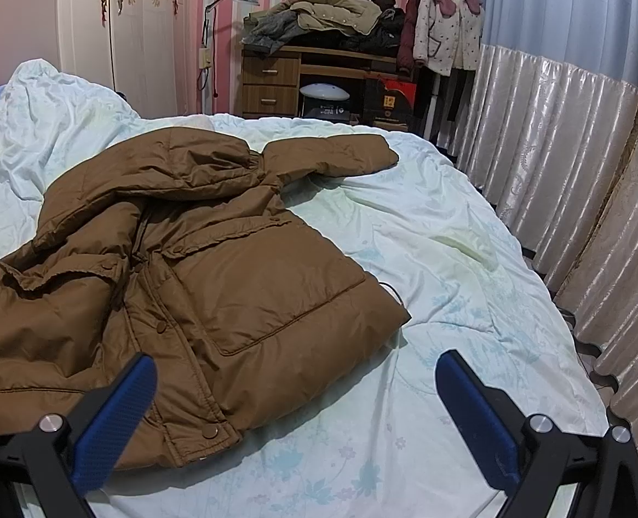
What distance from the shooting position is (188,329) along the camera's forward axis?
31.2 centimetres

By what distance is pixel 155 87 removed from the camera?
177.0 centimetres

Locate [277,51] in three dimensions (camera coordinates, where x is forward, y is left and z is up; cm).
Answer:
(179.7, 23.0, 129.7)

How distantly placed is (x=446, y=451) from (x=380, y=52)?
214.3cm

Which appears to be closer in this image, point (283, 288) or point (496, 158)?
point (283, 288)

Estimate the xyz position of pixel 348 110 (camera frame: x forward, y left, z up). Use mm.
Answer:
(2089, -211, 986)

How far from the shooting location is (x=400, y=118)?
2.01 metres

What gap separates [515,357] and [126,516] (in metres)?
0.48

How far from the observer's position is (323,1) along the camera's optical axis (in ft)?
5.39

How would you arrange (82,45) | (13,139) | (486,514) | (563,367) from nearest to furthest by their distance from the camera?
(486,514)
(563,367)
(13,139)
(82,45)

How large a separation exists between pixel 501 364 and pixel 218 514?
0.35 meters

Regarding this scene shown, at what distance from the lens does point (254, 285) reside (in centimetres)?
35.8

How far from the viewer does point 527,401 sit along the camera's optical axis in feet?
1.04

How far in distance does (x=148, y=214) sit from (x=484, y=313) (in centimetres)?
51.6

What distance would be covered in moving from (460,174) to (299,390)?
768 millimetres

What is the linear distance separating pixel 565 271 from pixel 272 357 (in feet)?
4.64

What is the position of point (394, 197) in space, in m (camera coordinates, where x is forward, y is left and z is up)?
(0.674, -0.156, 0.125)

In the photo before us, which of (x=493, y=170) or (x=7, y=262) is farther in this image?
(x=493, y=170)

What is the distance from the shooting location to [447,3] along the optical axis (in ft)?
5.10

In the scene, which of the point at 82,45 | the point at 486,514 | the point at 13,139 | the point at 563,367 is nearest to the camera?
the point at 486,514

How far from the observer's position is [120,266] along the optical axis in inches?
13.77

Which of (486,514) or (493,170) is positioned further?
(493,170)

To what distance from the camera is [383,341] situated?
1.151ft
